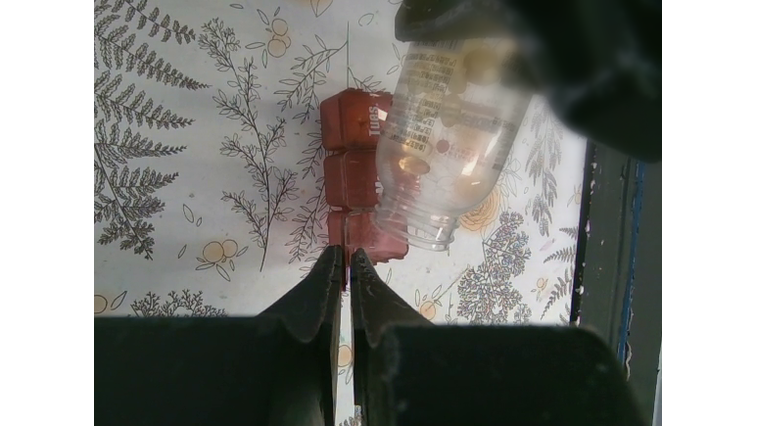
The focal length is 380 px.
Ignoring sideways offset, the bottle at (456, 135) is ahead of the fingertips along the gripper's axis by 2.4 cm.
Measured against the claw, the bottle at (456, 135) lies right.
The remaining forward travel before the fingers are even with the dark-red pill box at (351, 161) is 4.9 cm.
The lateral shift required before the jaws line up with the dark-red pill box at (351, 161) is 0.2 cm right.
